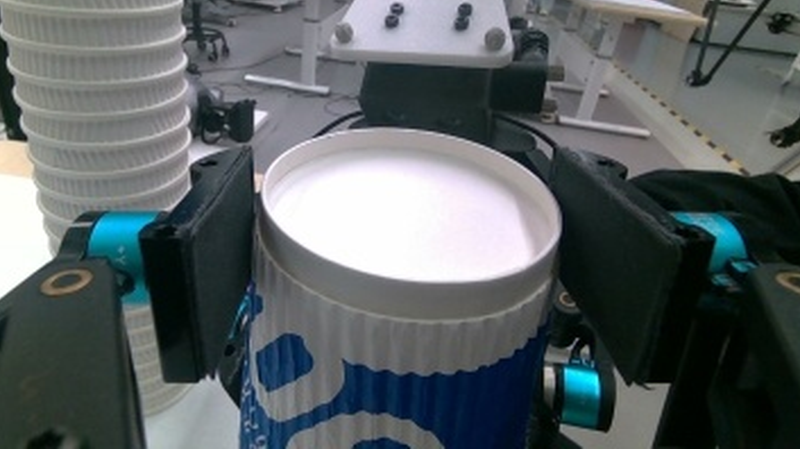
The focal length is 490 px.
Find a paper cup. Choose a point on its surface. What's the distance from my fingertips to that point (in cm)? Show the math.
Where the fingertips would meet: at (402, 184), depth ≈ 11.2 cm
Paper cup: at (409, 223), depth ≈ 9.2 cm
Ahead = object depth - fingertip depth = 9.2 - 11.2 = -2.0 cm
Right of the fingertips ≈ 0.0 cm
Down from the fingertips ≈ 0.7 cm
Total distance = sqrt(ahead^2 + right^2 + down^2) = sqrt((-2.0)^2 + 0.0^2 + 0.7^2) = 2.1 cm
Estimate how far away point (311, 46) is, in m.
2.726
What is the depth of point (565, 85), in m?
3.295
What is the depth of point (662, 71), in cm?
347.1
